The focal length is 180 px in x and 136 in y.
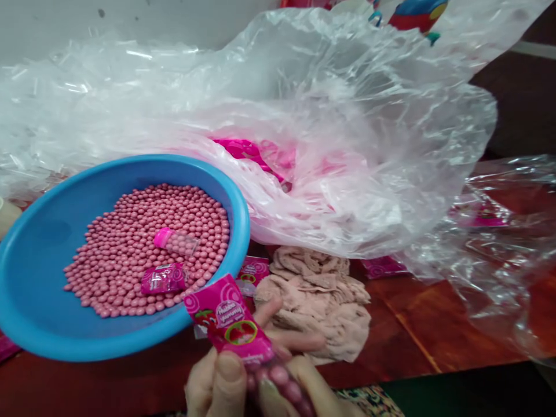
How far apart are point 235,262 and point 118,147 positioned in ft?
0.99

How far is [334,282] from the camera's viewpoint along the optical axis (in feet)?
0.85

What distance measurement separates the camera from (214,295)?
11.3cm

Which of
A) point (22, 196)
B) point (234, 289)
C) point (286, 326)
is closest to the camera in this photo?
point (234, 289)

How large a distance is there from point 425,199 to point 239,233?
0.616 ft

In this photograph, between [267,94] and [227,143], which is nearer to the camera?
[267,94]

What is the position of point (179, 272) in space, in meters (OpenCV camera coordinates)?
(-0.116, 0.104, 0.198)

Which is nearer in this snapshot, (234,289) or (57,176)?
(234,289)

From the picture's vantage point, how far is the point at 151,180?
28.7 centimetres

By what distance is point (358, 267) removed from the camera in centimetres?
30.2

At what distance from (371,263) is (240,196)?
0.21 meters

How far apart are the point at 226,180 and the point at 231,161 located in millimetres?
46

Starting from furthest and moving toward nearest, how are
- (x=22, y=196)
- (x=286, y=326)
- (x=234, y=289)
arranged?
(x=22, y=196) → (x=286, y=326) → (x=234, y=289)

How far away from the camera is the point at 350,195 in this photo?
252 millimetres

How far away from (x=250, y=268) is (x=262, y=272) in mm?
18

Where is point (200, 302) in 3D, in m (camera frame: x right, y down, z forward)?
(-0.049, 0.081, 0.109)

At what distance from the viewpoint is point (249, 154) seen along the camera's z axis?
1.255 feet

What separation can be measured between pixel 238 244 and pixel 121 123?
0.32m

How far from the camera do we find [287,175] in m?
0.35

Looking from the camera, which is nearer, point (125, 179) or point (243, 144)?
point (125, 179)

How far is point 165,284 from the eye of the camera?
19.3cm

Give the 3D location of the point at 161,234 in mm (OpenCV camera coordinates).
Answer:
(-166, 51, 230)

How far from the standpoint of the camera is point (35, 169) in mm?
271
